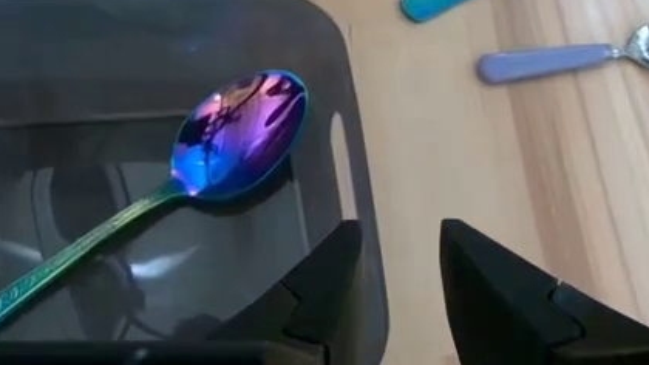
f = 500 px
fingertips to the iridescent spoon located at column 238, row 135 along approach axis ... 9 centimeters
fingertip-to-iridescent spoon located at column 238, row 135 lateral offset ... left by 6 centimeters
